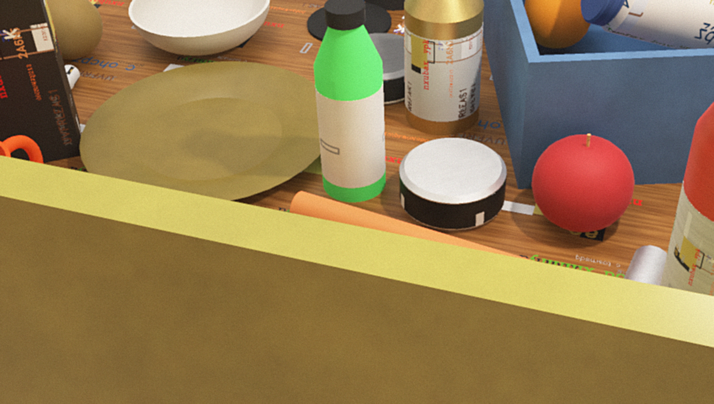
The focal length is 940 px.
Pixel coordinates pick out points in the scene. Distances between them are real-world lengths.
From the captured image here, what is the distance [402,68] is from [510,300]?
0.611 m

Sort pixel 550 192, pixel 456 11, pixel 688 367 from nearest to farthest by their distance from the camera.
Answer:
pixel 688 367
pixel 550 192
pixel 456 11

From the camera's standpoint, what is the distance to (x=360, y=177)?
753mm

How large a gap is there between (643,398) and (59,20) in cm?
79.0

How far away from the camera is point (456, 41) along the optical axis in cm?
77.9

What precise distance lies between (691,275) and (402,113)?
1.270ft

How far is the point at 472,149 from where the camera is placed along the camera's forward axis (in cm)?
75.9

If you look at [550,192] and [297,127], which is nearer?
[550,192]

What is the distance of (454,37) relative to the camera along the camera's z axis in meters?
0.776

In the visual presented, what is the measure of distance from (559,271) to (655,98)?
0.481 metres

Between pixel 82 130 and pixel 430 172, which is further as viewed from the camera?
pixel 82 130

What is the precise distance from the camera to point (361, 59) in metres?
0.695

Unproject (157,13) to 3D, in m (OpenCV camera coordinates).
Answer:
(-0.215, -0.202, 1.006)

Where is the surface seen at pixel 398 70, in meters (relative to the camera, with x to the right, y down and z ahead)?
(0.038, -0.121, 0.861)

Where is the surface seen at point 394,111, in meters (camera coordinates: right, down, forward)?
(0.035, -0.084, 0.871)

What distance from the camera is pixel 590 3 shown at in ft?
2.613

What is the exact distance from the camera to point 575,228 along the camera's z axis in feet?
2.313

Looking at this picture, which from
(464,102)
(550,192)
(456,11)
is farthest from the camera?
(464,102)

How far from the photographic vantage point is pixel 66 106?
80.3 centimetres

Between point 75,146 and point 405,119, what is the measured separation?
297mm

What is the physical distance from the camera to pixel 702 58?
69.6 cm

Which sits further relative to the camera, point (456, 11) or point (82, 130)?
point (82, 130)

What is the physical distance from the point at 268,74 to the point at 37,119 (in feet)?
0.725
